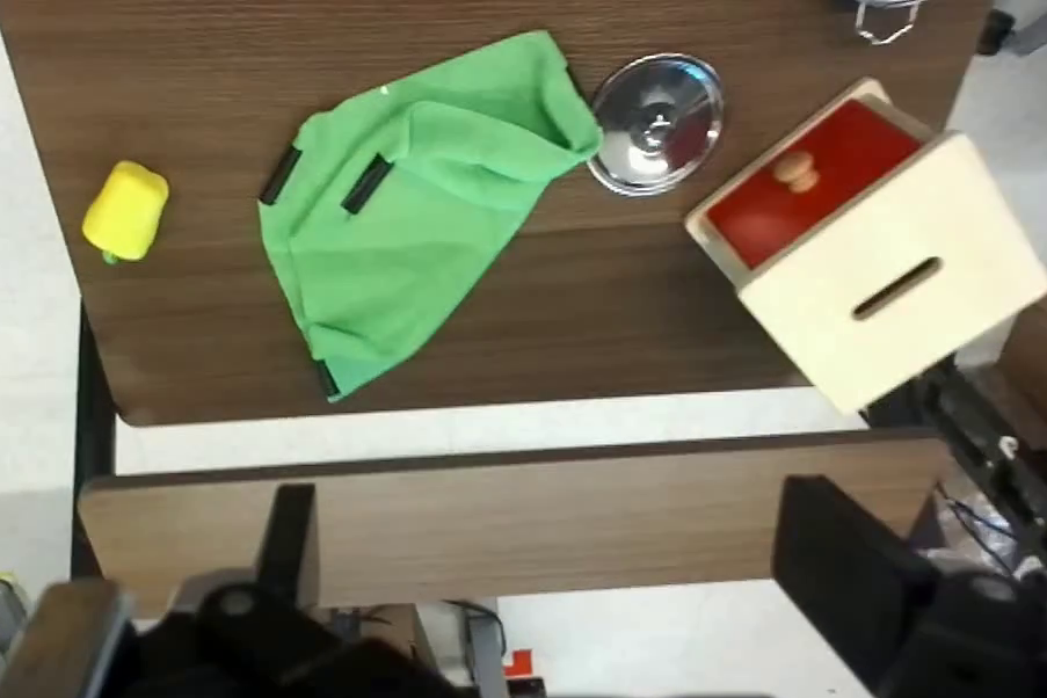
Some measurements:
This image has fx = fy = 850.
What's the grasp width for the metal lid seen at <647, 128>?
=> approximately 8.3 cm
At what distance from the camera does the green cloth seen at <397, 232> appear?
=> approximately 59.5 cm
Figure out whether the darker table seen at <560, 313> or the yellow pepper seen at <126, 211> is nearer the camera.
=> the yellow pepper
Set the gripper width for the green cloth seen at <397, 232>: how wide is it?
=> approximately 15.3 cm
Give the true size of the green cloth seen at <397, 232> along its longest axis.
=> approximately 24.2 cm
What distance is the wooden box seen at <884, 232> from the camera at?
=> approximately 48.9 cm
